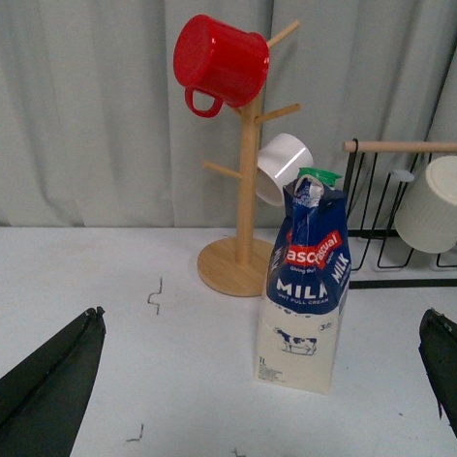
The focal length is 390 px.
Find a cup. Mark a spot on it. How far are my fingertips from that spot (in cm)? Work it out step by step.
Where the fingertips would meet: pixel (253, 312), depth ≈ 10.2 cm
Cup: pixel (221, 60), depth ≈ 34.8 cm
Forward = object depth - fingertip depth = 34.8 - 10.2 = 24.6 cm
Right of the fingertips ≈ -0.7 cm
Down from the fingertips ≈ -17.5 cm
Distance = √(forward² + right² + down²) = √(24.6² + (-0.7)² + (-17.5)²) = 30.2 cm
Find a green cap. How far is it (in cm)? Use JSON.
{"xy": [326, 176], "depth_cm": 30.1}
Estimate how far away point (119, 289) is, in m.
0.499
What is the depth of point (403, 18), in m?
0.452
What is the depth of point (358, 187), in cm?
55.8
